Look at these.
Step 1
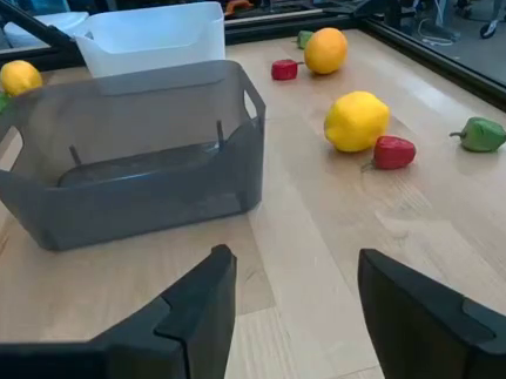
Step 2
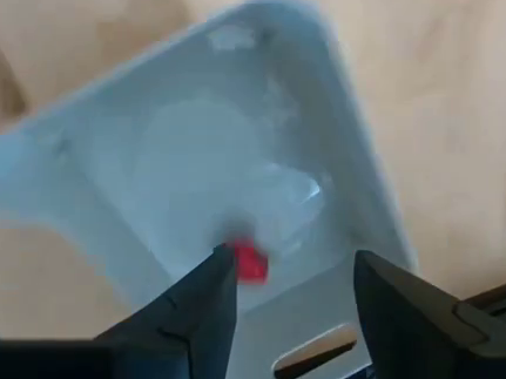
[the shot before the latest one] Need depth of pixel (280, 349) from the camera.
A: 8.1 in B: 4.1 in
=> A
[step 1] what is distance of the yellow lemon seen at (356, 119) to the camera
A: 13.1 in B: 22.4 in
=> A
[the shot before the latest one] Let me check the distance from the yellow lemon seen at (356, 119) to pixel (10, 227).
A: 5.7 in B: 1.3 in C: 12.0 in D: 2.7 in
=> C
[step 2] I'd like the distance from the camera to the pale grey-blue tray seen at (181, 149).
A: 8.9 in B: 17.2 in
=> A
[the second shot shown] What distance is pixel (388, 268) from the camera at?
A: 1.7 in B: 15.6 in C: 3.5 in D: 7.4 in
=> C
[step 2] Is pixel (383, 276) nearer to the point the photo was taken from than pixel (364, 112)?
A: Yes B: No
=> A
